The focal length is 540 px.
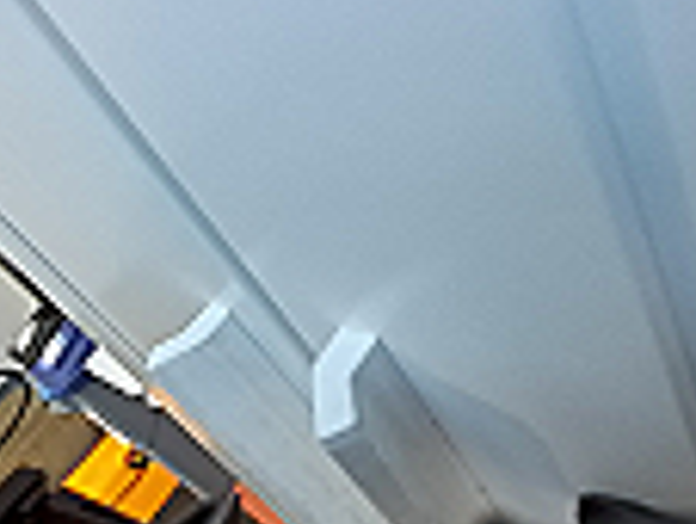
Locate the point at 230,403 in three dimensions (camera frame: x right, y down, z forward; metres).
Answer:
(-0.043, 0.052, 0.195)

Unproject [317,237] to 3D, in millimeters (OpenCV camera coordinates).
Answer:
(-7, -6, 124)

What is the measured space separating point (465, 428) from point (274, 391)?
0.258 ft

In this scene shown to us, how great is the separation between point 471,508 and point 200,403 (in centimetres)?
9.8

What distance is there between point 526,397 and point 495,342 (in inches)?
0.71

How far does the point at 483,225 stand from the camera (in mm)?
91

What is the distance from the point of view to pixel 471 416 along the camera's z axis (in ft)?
0.472

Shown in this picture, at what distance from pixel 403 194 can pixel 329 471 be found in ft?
0.512

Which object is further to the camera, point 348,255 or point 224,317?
point 224,317

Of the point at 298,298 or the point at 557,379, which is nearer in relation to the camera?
the point at 557,379

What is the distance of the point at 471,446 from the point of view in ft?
0.518

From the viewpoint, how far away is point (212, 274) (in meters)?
0.179

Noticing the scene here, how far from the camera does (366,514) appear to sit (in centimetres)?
23.0

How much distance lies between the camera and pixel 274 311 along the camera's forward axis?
6.78 inches

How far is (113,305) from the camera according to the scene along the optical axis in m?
0.347

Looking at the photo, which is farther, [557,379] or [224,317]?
[224,317]

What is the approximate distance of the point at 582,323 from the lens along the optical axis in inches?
3.70

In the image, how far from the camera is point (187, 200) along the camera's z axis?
155 millimetres

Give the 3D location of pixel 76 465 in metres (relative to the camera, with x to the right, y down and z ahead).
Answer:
(-1.068, 0.802, 2.077)

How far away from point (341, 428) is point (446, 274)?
0.044 meters

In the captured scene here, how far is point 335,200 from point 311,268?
0.104 feet

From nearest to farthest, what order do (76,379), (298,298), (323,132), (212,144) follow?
(323,132) < (212,144) < (298,298) < (76,379)

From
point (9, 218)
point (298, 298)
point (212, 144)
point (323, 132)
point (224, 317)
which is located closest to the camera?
point (323, 132)
